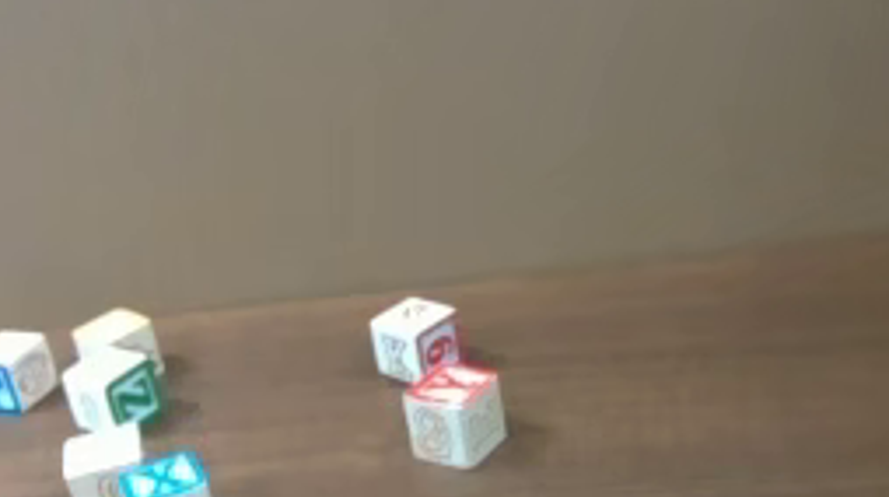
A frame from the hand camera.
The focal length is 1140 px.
Tell me the distance between the camera and the pale cube located at (96, 453).
A. 82.0cm B. 146.0cm C. 46.1cm
C
Depth estimate for the horse cube located at (456, 404), please.
A. 414.8cm B. 45.8cm C. 95.5cm D. 199.0cm
B
Would a 2cm slot accommodate the horse cube located at (456, 404) widthwise?
A. No B. Yes
A
Work out how far the pale cube located at (96, 453) is from the horse cube located at (456, 404).
A. 14.8cm B. 31.9cm
A
